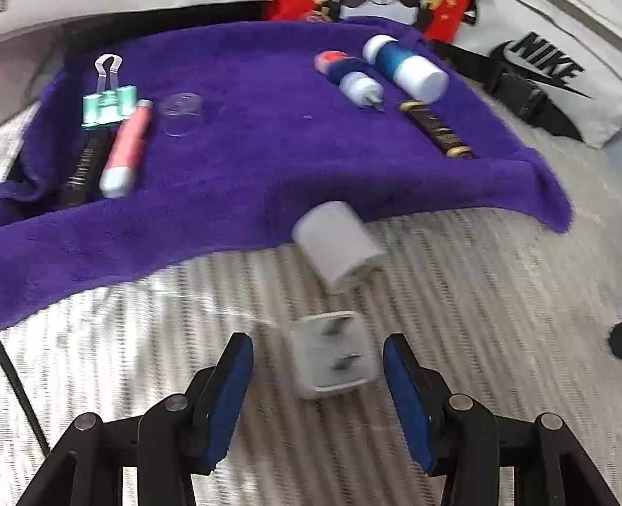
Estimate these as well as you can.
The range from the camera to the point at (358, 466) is 10.7 centimeters.
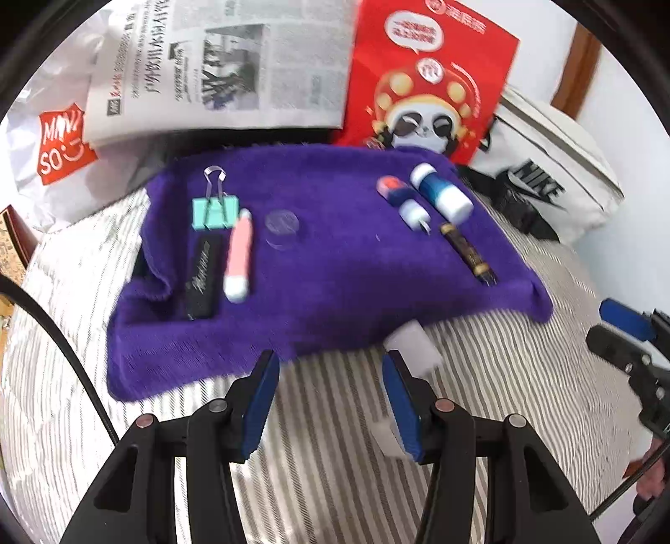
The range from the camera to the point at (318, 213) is 23.5 centimeters.
